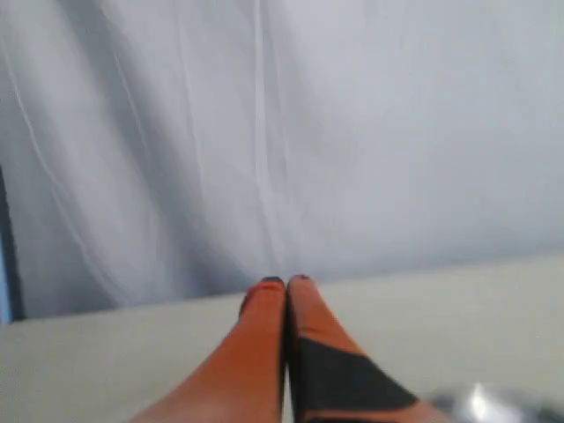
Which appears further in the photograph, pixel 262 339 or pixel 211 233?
pixel 211 233

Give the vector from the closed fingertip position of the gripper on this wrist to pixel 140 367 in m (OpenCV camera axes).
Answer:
(-0.168, 0.176, 0.399)

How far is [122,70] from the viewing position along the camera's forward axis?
2.003ft

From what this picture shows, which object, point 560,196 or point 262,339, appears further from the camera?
point 560,196

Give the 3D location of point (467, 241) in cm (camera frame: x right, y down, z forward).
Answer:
(34.5, 9.2, 80.6)

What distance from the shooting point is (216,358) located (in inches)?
3.02

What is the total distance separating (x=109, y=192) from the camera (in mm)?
662

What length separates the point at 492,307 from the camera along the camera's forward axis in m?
0.657

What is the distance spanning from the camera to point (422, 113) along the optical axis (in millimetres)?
707

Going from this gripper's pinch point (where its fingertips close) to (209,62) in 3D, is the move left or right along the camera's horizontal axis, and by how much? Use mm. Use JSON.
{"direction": "left", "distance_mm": 104}

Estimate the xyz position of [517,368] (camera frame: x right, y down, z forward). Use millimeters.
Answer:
(272, 203, 503)

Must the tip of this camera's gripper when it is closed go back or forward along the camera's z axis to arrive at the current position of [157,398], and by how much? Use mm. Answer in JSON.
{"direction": "forward", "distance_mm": 344}

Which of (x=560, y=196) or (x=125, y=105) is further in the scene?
(x=560, y=196)

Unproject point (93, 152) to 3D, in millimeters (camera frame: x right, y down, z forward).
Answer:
(-274, -57, 641)

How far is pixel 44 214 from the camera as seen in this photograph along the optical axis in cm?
65.2

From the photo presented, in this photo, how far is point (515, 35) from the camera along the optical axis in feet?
2.257

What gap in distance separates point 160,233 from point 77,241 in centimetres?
12.3

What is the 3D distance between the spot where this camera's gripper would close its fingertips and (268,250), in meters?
0.621

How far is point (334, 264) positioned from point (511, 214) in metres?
0.343

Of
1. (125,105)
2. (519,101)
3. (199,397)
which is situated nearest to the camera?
(199,397)

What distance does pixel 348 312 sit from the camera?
0.646 meters

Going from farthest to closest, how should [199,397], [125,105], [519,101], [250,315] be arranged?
[519,101]
[125,105]
[250,315]
[199,397]

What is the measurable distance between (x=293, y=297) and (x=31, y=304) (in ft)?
2.337

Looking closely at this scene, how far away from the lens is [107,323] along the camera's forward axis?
2.031 feet

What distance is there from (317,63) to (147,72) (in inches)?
9.69

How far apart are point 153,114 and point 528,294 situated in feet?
2.121

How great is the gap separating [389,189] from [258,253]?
249 mm
